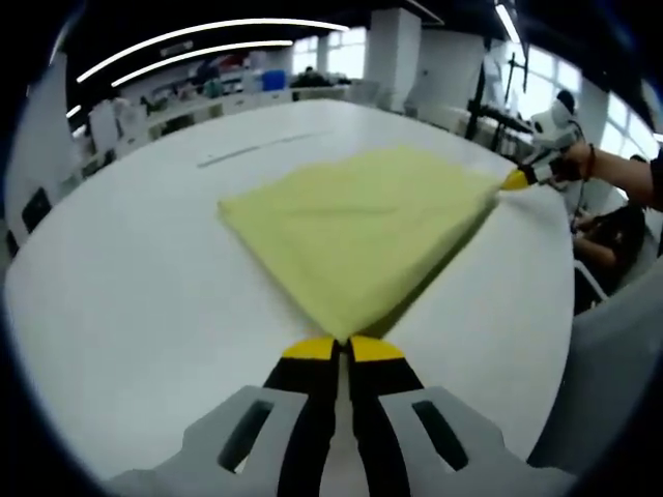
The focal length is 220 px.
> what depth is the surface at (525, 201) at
Along the camera's viewing axis, the surface at (525, 201) is 30.3cm out.
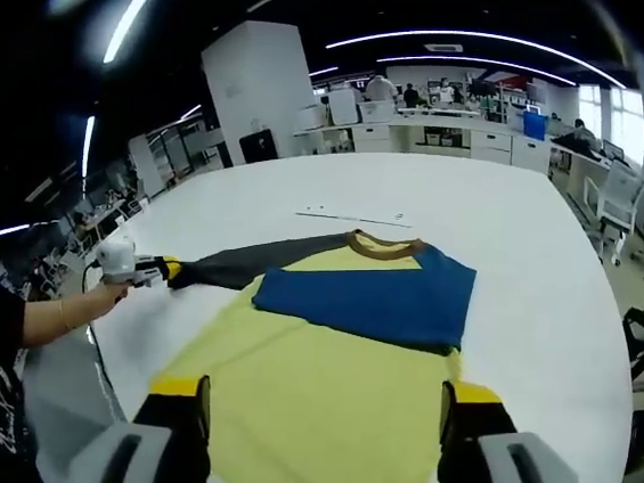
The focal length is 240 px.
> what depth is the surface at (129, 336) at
Along the camera's viewing axis, the surface at (129, 336) is 34.1cm out.
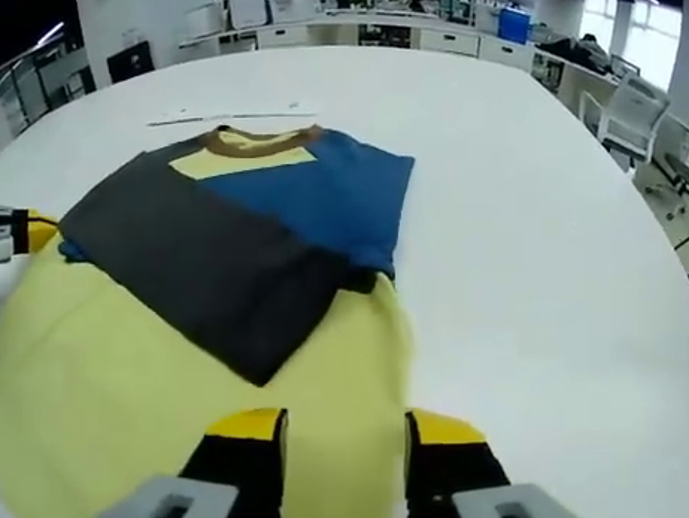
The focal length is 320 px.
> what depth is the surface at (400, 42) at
Along the camera's viewing axis, the surface at (400, 42) is 377.0cm out.
